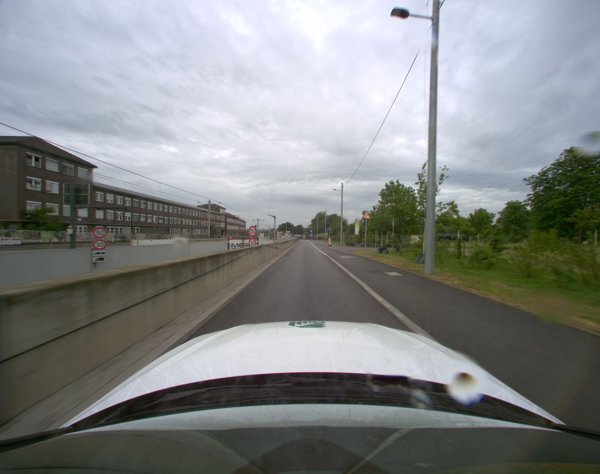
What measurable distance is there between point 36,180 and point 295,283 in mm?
53900

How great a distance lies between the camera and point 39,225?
3737cm

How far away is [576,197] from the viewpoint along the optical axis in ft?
89.3

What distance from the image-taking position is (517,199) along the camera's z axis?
2688 inches

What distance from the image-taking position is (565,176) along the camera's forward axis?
28.7 metres

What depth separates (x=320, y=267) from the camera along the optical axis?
11.2 metres

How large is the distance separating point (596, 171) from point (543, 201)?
17.7ft

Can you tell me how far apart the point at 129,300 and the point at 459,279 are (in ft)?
27.9

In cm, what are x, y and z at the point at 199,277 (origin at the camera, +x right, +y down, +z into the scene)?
(-222, 88, 478)

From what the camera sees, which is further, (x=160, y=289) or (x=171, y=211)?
(x=171, y=211)

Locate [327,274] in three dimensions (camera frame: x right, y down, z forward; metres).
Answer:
(0.93, 1.53, 9.05)

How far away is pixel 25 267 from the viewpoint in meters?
9.30

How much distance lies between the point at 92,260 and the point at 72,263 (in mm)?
980

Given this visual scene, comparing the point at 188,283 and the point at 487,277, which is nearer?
the point at 188,283

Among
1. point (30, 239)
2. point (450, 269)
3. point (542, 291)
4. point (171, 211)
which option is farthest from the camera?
point (171, 211)

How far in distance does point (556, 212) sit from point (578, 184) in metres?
3.92

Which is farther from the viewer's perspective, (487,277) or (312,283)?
(487,277)

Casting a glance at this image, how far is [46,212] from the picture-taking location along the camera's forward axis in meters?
38.5

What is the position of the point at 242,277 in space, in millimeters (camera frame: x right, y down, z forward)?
(-2142, 1435, 7739)

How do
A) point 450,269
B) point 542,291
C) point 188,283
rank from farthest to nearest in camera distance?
point 450,269 → point 542,291 → point 188,283

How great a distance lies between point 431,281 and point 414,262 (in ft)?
16.4

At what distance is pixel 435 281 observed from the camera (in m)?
7.19

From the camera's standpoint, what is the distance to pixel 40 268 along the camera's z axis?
9.87 metres
